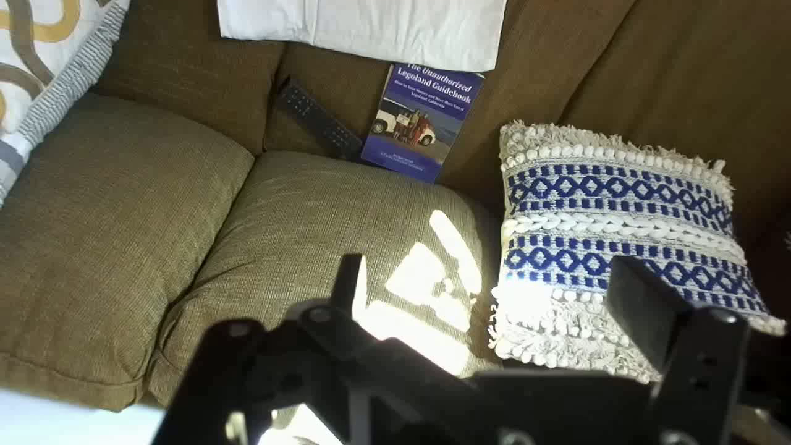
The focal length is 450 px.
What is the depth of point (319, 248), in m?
0.709
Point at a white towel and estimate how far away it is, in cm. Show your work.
Position in the image: (432, 33)
Opposite edges: (223, 35), (499, 35)
Size in pixels = 499 - 223 = 276 px
Actual size ≈ 47.5 cm
Depth = focal length · actual size / size in pixels = 450 · 47.5 / 276 = 77.4 cm
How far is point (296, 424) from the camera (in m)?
0.650
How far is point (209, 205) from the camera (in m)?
0.771
